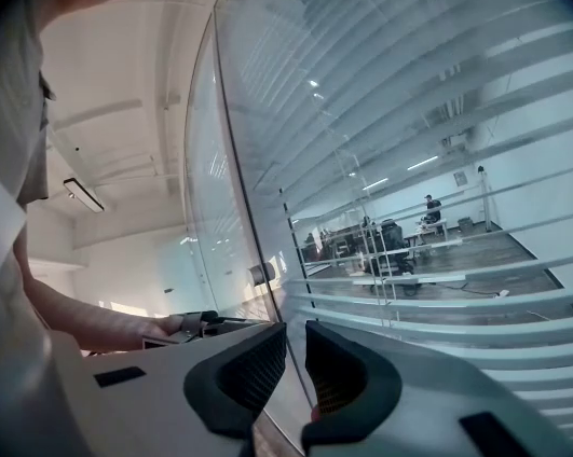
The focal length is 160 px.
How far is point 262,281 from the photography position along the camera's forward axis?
0.246m

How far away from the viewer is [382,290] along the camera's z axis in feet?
0.438

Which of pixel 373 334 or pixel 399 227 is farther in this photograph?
pixel 373 334

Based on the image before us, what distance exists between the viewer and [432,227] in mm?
92

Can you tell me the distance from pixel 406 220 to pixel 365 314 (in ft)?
0.355

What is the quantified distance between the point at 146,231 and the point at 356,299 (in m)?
4.805

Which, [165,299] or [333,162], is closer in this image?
[333,162]

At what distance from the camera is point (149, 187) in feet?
10.943

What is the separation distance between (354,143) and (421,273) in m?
0.125

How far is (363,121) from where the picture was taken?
121 mm

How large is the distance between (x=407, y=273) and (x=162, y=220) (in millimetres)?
4884

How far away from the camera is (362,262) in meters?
0.151

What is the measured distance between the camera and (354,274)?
0.159m

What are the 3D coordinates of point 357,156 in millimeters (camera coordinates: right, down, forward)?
(63, -65, 133)

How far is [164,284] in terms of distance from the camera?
3272 mm

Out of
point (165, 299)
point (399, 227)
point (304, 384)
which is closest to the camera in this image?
point (399, 227)

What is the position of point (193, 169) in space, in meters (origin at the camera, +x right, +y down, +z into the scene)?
(-0.614, -0.396, 0.986)

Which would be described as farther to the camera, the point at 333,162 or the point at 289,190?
the point at 289,190

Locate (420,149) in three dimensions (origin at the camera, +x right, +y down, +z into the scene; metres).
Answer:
(0.093, -0.059, 0.090)

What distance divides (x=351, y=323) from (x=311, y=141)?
21.7 centimetres

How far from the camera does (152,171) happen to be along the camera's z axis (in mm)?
2813

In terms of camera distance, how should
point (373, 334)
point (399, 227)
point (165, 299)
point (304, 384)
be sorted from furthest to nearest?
point (165, 299) > point (304, 384) > point (373, 334) > point (399, 227)

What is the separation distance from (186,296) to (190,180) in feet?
11.503
